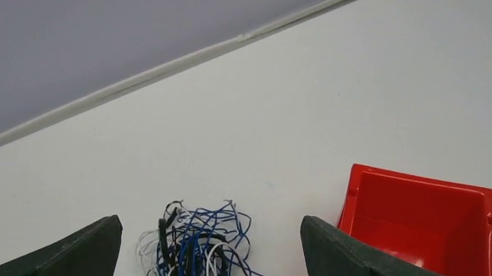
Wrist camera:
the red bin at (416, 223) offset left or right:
Right by 8.0 in
